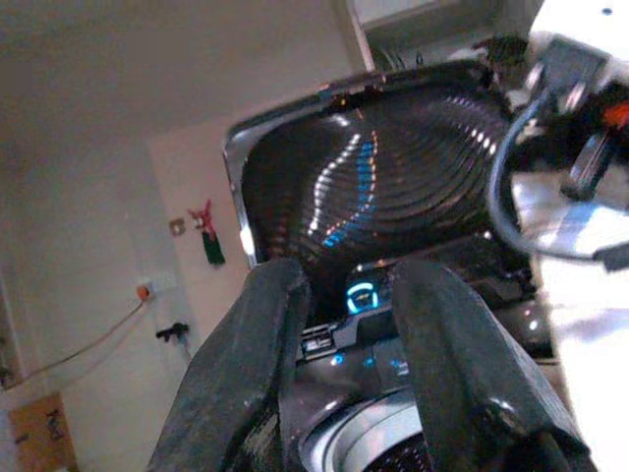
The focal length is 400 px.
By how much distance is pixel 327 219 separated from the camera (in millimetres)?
653

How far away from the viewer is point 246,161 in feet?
2.307

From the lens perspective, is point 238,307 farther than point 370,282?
No

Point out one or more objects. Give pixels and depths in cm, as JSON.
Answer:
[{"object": "lid", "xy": [374, 177], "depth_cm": 65.9}]

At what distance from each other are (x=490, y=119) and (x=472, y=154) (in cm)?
6.7

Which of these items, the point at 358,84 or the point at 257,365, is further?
the point at 358,84

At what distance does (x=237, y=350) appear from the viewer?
6.5 cm

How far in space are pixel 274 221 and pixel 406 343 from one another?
592 mm

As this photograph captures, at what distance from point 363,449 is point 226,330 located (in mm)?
630

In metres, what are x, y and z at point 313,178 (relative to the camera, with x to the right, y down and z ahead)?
(-0.007, -0.098, 0.672)

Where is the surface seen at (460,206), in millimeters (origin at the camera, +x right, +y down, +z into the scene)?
(230, -49, 643)

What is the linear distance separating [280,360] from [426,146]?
25.83 inches

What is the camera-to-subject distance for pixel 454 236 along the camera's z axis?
647 millimetres

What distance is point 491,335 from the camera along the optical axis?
0.216 ft

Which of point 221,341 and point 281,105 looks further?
point 281,105

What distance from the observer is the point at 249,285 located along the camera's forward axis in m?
0.083

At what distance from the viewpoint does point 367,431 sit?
24.39 inches

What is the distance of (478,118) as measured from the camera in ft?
2.159
